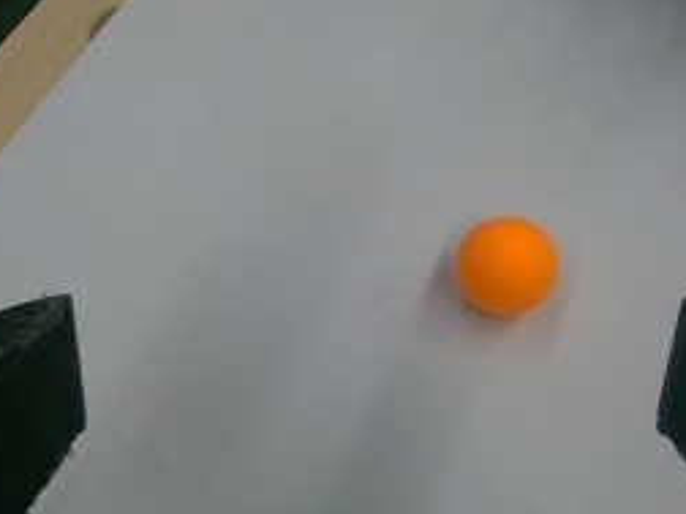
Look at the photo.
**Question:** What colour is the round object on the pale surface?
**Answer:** Bright orange

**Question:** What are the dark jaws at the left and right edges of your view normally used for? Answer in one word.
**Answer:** Gripping

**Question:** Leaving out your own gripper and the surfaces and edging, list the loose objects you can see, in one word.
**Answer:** Ball

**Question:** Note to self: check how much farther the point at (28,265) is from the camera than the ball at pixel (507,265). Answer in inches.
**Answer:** 2.8in

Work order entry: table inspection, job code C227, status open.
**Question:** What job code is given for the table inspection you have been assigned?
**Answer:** The job code for the table inspection is C227.

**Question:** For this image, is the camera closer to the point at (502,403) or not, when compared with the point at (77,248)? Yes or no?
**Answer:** yes

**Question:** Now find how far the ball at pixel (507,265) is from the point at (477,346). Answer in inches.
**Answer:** 1.7in

